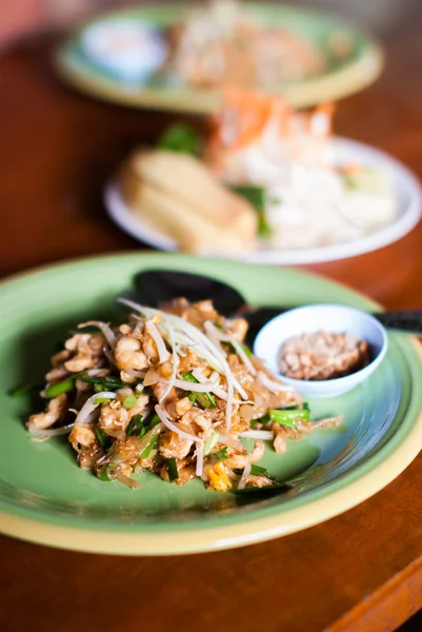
- Can you estimate how long the pad thai noodle dish at (172,399) is?
- 15.8 cm.
- How long do you think the small white bowl at (328,324) is?
- 8.0 cm.
